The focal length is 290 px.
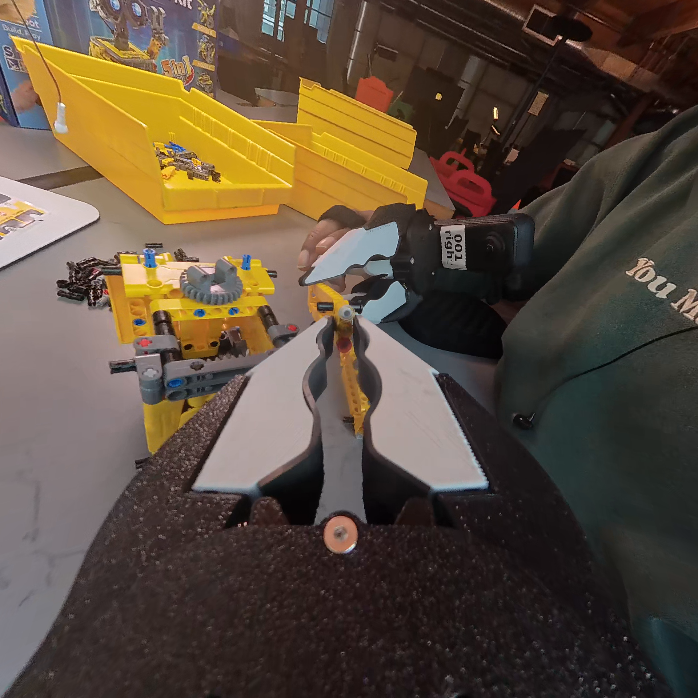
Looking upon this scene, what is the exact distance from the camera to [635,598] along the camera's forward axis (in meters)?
0.18

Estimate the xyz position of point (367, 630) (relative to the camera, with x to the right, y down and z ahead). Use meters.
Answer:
(0.003, 0.040, 0.042)

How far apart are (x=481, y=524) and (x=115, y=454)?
20.0 centimetres

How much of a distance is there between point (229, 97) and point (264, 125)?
1.398 ft

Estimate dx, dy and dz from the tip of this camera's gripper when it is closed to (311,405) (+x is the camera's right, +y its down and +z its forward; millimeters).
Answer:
(-11, 31, -68)

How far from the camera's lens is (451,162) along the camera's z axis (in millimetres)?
1449

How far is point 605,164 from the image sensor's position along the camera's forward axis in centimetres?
32.4

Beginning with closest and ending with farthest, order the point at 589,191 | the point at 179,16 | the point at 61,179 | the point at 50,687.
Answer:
the point at 50,687 < the point at 589,191 < the point at 61,179 < the point at 179,16

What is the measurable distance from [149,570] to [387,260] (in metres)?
0.26

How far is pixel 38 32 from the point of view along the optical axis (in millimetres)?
375

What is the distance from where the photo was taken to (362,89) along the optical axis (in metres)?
2.58

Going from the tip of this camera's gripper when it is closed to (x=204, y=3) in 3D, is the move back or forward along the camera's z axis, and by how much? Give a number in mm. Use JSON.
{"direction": "forward", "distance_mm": 334}

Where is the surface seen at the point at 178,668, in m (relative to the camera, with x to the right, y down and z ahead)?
(-0.022, 0.042, 0.038)

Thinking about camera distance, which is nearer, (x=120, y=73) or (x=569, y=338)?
(x=569, y=338)

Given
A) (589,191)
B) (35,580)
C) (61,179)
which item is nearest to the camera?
(35,580)

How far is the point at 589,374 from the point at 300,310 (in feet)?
0.90

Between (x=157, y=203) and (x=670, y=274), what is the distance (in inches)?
19.34

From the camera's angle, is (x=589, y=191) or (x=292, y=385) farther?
(x=589, y=191)

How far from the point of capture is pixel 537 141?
1211 millimetres

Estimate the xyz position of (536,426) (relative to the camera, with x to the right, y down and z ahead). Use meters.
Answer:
(0.169, 0.070, 0.264)

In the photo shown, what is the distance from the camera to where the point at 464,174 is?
112.4 cm

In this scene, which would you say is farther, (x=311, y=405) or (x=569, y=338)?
(x=569, y=338)

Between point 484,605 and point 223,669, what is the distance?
0.122 feet

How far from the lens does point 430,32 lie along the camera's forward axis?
4.14 meters

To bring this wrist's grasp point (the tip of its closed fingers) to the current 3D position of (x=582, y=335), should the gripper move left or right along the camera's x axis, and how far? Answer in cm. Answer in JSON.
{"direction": "right", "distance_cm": 20.5}

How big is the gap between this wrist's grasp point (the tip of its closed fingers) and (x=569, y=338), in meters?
0.23

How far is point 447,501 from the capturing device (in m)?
0.06
